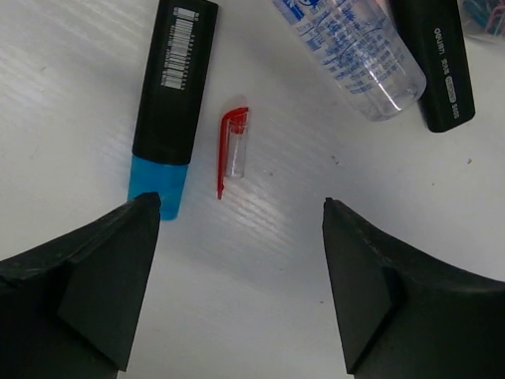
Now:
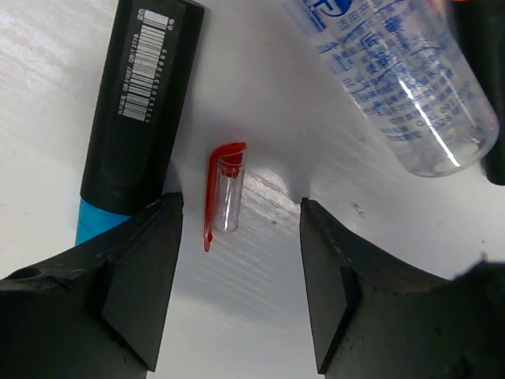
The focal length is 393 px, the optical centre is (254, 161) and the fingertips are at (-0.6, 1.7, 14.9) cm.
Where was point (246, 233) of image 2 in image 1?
[250, 182]
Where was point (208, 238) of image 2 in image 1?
[221, 187]
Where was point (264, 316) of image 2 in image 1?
[266, 257]
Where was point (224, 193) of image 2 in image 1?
[233, 147]
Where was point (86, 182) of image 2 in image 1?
[137, 139]
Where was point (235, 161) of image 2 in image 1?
[241, 120]
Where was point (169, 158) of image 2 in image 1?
[198, 118]
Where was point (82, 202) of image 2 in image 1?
[134, 158]
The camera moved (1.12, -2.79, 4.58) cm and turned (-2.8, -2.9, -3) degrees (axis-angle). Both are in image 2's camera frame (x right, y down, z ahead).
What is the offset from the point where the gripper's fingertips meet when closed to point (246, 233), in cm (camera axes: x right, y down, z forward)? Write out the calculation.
Same point in image 1: (250, 182)
Lens distortion: small
Without the rotation = (250, 182) rotated by (2.8, 2.9, 3) degrees = (269, 163)
Parallax in y = 163 - 233 = -70 px
Pixels from centre = 163 - 161 = 2 px
Depth = (focal length · move down - pixels from centre · move ahead) / parallax = (393 · (-2.79) - 2 · 4.58) / (-70) = (-1096.47 - 9.16) / (-70) = -1105.63 / (-70) = 15.8 cm
Right of the camera = (x - centre x) · depth / focal length = (246 - 254) · 15.8 / 393 = -0.3 cm
Down from the camera = (y - centre y) · depth / focal length = (233 - 161) · 15.8 / 393 = 2.9 cm
Offset = (right, down, depth) - fingertips = (-0.3, 2.9, 15.8) - (-0.6, 1.7, 14.9) = (0.3, 1.2, 0.9) cm
If I closed now, would that point be between the fingertips? maybe
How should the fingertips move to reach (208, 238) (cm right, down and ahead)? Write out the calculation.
Same point in image 1: (221, 187)
Lens distortion: small
Without the rotation = (221, 187) rotated by (2.8, 2.9, 3) degrees = (240, 166)
Parallax in y = 166 - 238 = -72 px
Pixels from centre = 166 - 161 = 5 px
Depth = (focal length · move down - pixels from centre · move ahead) / parallax = (393 · (-2.79) - 5 · 4.58) / (-72) = (-1096.47 - 22.9) / (-72) = -1119.37 / (-72) = 15.5 cm
Right of the camera = (x - centre x) · depth / focal length = (208 - 254) · 15.5 / 393 = -1.8 cm
Down from the camera = (y - centre y) · depth / focal length = (238 - 161) · 15.5 / 393 = 3.0 cm
Offset = (right, down, depth) - fingertips = (-1.8, 3.0, 15.5) - (-0.6, 1.7, 14.9) = (-1.2, 1.3, 0.6) cm
If I closed now, would that point be between the fingertips? maybe
